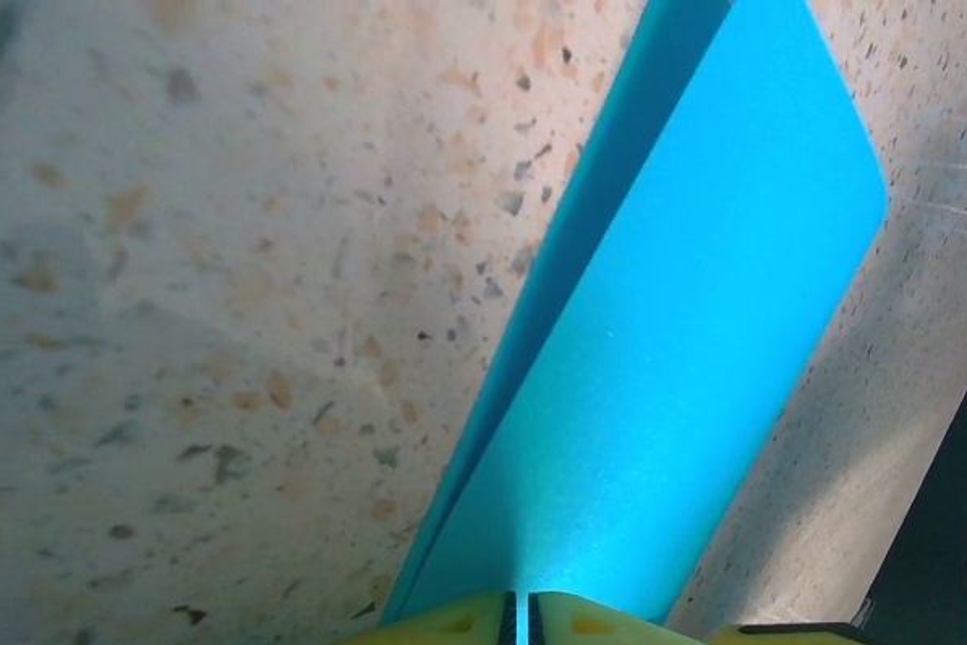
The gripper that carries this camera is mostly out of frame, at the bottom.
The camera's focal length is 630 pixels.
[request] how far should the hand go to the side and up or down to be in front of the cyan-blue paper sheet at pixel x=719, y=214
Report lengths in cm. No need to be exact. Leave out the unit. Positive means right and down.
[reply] (+3, -5)
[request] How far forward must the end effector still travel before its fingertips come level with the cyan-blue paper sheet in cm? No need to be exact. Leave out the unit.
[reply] 3
